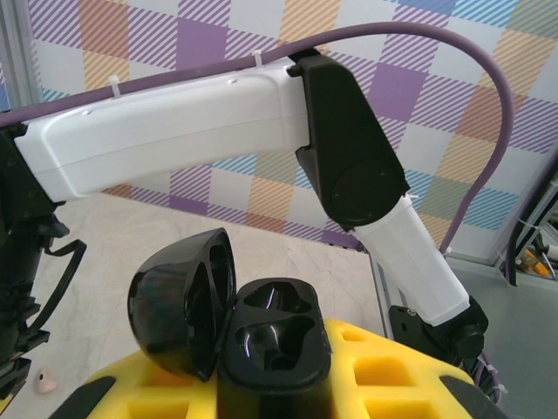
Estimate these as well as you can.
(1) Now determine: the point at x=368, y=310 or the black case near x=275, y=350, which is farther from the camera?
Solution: The point at x=368, y=310
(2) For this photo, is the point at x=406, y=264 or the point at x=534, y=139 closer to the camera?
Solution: The point at x=406, y=264
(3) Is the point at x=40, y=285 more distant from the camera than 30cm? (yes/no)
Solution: Yes
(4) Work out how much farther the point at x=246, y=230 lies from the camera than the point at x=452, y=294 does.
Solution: 32.7cm
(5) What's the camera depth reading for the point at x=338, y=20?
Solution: 56.2cm
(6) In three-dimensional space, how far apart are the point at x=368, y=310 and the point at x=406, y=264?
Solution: 26.3cm
